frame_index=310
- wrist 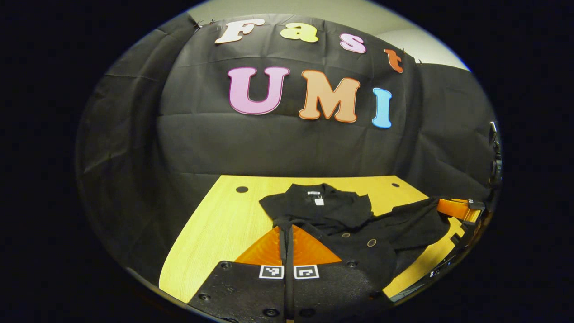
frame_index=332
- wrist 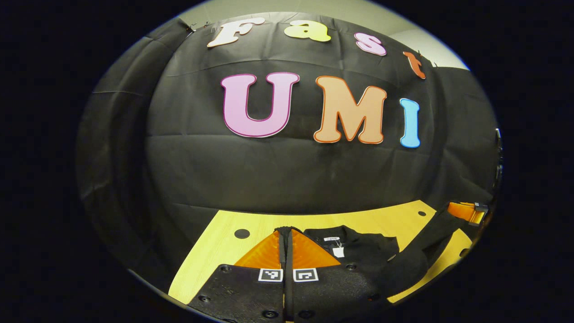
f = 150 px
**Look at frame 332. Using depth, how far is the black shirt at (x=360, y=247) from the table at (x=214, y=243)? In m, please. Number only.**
0.426

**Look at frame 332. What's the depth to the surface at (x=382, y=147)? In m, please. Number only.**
0.522

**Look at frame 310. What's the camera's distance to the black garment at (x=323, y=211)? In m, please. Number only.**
0.396

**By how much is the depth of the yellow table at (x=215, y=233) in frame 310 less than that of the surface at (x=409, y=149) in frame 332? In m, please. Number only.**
0.202

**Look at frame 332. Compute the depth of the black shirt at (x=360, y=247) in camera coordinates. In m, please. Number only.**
0.288

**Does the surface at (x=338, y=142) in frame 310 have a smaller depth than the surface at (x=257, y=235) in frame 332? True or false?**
false

